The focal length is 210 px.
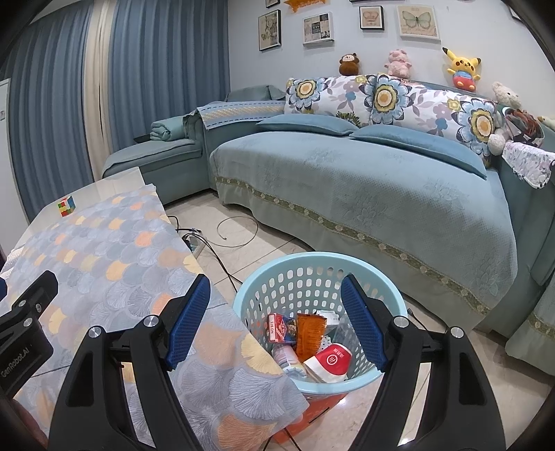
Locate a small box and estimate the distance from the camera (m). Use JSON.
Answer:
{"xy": [283, 328], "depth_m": 0.395}

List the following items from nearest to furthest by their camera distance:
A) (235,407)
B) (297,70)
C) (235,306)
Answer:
(235,407), (235,306), (297,70)

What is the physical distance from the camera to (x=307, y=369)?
0.992 feet

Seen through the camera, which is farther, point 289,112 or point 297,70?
point 297,70

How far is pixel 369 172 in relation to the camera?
60.2 cm

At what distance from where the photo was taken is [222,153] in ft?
3.739

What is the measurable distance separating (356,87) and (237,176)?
87.5 centimetres

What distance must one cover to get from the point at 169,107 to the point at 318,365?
254.6cm

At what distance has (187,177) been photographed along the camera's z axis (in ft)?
4.496

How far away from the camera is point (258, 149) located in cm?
93.4

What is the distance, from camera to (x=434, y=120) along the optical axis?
72.1cm

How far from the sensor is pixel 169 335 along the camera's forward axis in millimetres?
65

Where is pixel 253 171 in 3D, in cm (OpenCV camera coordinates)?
(-11.6, -25.4, 98.3)

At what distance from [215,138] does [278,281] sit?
3.631 ft

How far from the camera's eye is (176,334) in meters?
0.067

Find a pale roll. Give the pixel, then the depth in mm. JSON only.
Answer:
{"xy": [290, 361], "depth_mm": 312}

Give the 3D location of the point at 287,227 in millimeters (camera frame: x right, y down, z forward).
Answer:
(41, 7, 953)

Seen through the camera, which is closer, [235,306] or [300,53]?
[235,306]

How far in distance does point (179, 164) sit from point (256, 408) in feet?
4.721

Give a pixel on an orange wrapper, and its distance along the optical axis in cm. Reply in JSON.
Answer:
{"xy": [309, 331], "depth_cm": 37.3}
